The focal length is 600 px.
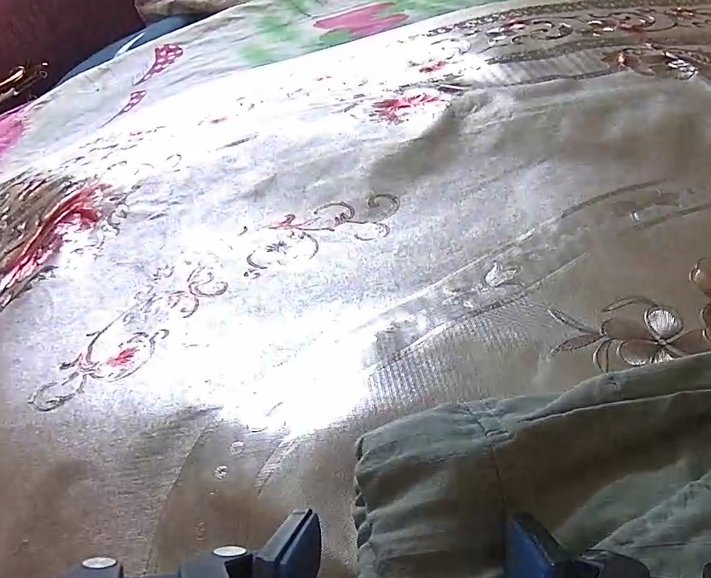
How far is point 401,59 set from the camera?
1.664 ft

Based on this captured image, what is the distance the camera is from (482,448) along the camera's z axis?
0.530 feet

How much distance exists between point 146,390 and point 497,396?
0.467ft

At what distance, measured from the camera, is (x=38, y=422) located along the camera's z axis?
9.39 inches

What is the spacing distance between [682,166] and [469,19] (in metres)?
0.337

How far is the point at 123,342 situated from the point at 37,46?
5.796 feet

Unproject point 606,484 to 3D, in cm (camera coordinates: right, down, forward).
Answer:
(7.4, 5.7, 15.9)

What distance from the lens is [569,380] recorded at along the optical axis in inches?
8.13

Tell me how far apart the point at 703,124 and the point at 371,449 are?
1.000 ft

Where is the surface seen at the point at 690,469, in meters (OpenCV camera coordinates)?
(0.105, 0.054, 0.161)

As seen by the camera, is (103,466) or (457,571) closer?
(457,571)

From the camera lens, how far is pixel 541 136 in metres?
0.348

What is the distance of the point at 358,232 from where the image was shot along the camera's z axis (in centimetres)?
30.8

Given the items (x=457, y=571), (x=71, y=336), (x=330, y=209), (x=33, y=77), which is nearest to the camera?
(x=457, y=571)

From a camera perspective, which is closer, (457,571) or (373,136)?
(457,571)

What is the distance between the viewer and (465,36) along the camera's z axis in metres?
0.519

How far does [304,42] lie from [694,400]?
1.928 ft

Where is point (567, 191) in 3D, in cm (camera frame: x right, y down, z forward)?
(11.0, -5.4, 30.0)

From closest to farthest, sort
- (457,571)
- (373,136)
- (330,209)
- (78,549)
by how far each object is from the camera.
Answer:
(457,571) < (78,549) < (330,209) < (373,136)

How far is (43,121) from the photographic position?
2.491 feet

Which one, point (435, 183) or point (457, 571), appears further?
point (435, 183)

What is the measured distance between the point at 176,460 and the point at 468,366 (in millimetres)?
115

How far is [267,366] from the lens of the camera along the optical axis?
239 millimetres
